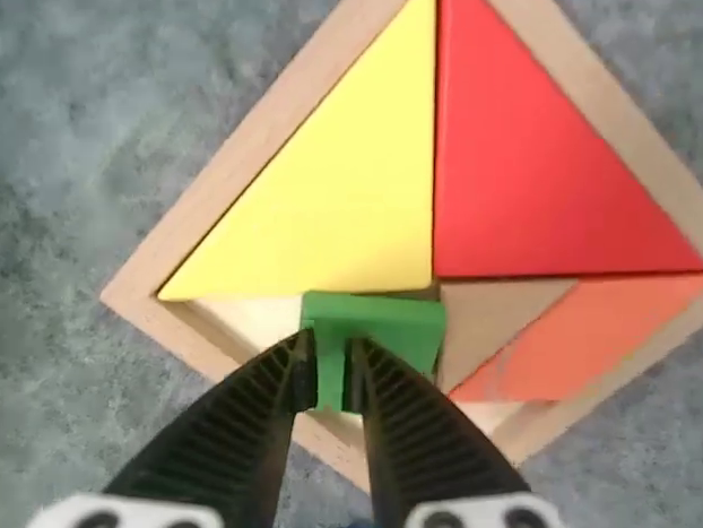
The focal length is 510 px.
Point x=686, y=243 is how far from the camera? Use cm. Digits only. 12.8
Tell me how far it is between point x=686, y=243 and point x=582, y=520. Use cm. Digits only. 10.1
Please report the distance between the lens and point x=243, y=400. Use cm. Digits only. 10.0
